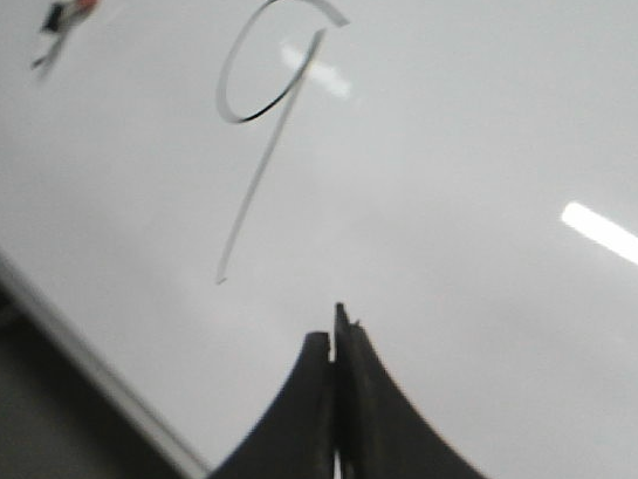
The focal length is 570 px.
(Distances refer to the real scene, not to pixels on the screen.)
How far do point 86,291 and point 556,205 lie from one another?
14.79 inches

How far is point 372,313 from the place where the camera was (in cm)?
38.2

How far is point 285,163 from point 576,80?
198 millimetres

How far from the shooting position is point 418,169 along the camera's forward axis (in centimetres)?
37.1

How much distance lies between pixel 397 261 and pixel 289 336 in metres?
0.096

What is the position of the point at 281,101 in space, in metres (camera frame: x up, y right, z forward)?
(0.102, -0.028, 0.422)

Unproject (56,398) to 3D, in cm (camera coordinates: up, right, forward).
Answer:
(-32.3, -53.4, 120.8)

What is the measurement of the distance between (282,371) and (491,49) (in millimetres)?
255

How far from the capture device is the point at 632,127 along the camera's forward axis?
320 millimetres

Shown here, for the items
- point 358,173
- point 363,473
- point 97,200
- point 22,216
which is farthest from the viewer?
point 22,216

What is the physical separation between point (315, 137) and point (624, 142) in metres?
0.195

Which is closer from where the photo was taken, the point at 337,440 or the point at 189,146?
the point at 337,440

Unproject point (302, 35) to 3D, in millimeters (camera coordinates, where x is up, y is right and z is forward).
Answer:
(148, -12, 416)

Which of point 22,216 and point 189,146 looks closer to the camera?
point 189,146

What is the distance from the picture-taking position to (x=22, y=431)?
1150 mm

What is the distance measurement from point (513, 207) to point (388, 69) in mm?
124

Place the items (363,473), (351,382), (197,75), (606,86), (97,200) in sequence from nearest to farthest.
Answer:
1. (363,473)
2. (351,382)
3. (606,86)
4. (197,75)
5. (97,200)

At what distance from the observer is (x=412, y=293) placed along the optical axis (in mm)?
370

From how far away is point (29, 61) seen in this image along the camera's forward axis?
53.8cm

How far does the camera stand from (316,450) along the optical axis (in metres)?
0.074

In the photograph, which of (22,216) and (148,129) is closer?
(148,129)

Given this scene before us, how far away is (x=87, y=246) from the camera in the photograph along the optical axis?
1.628 feet

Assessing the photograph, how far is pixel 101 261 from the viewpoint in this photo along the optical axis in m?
0.489
